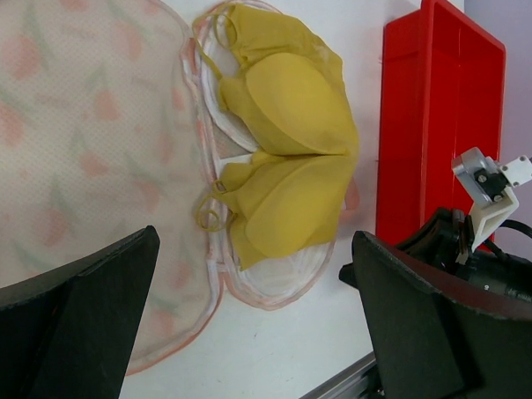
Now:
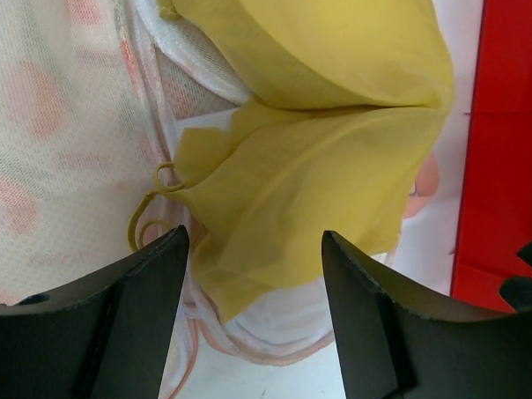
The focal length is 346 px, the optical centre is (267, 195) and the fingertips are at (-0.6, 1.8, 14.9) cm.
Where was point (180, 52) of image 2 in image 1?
[226, 126]
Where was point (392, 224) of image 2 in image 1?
[332, 223]
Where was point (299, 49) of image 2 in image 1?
[285, 128]
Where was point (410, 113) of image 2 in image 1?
[335, 158]
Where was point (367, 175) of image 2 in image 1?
[316, 189]
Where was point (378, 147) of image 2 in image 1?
[321, 176]
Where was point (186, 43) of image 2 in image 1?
[229, 122]
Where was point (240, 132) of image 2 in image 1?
[254, 166]
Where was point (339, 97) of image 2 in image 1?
[301, 149]
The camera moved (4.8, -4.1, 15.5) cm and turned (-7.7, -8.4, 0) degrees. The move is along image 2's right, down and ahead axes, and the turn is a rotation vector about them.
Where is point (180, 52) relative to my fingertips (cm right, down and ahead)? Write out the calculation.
Match in image 1: (226, 126)
Lens distortion: small
Without the rotation = (226, 126) rotated by (7.7, 8.4, 0) degrees = (276, 77)
Disparity in x = 276 - 180 = 96 px
Pixels from centre = 276 - 267 = 9 px
Depth = (focal length · move right - pixels from centre · move ahead) / disparity = (346 · 4.8 - 9 · 15.5) / 96 = (1660.8 - 139.5) / 96 = 1521.3 / 96 = 15.8 cm
Right of the camera = (x - centre x) · depth / focal length = (180 - 267) · 15.8 / 346 = -4.0 cm
Down from the camera = (y - centre y) · depth / focal length = (52 - 195) · 15.8 / 346 = -6.5 cm
Offset = (right, down, depth) - fingertips = (-4.0, -6.5, 15.8) - (-0.6, 1.8, 14.9) = (-3.4, -8.3, 0.9) cm
Is that point where the fingertips would close? no
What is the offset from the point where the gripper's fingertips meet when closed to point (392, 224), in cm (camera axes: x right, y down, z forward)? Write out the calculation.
Match in image 1: (332, 223)
Lens distortion: small
Without the rotation = (332, 223) rotated by (7.7, 8.4, 0) degrees = (386, 177)
Disparity in y = 177 - 224 = -47 px
Pixels from centre = 177 - 195 = -18 px
Depth = (focal length · move down - pixels from centre · move ahead) / disparity = (346 · (-4.1) - (-18) · 15.5) / (-47) = (-1418.6 - (-279)) / (-47) = -1139.6 / (-47) = 24.2 cm
Right of the camera = (x - centre x) · depth / focal length = (392 - 267) · 24.2 / 346 = 8.7 cm
Down from the camera = (y - centre y) · depth / focal length = (224 - 195) · 24.2 / 346 = 2.0 cm
Offset = (right, down, depth) - fingertips = (8.7, 2.0, 24.2) - (-0.6, 1.8, 14.9) = (9.3, 0.2, 9.3) cm
Is that point where the fingertips would close? no
